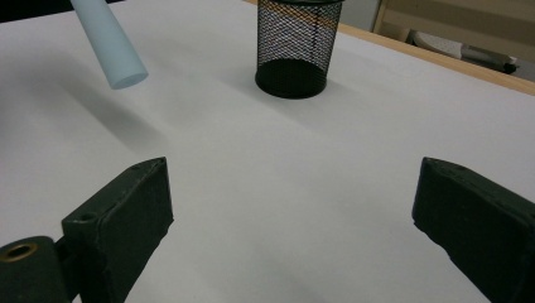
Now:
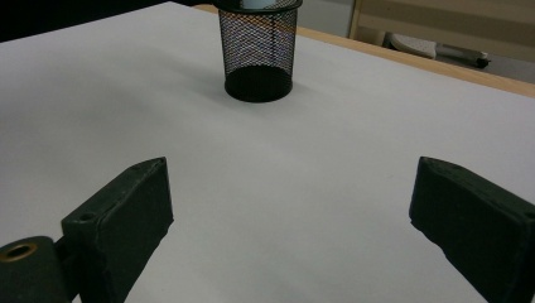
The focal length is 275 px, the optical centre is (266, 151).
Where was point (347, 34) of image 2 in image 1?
[371, 29]
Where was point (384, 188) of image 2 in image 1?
hidden
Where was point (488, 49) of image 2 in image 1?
[521, 54]
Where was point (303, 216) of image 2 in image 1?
[340, 226]
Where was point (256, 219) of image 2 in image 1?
[291, 225]
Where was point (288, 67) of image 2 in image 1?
[324, 63]
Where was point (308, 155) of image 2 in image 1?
[344, 160]
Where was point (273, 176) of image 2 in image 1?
[307, 179]
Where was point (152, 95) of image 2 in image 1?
[179, 83]
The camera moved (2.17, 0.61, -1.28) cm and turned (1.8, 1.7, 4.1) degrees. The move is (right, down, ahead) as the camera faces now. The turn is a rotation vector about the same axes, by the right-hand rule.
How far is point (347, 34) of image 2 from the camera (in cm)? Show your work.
Match in image 1: (371, 29)
Lens distortion: small
With the camera's turn undone = (371, 29) rotated by (-1.8, -1.7, -4.1) degrees = (352, 34)
Disparity in x = 352 - 347 = 5 px, too small to triangulate
Estimated depth ~ 144.4 cm
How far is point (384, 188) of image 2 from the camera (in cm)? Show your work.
Match in image 1: hidden, so can't triangulate
Estimated depth ~ 21.6 cm
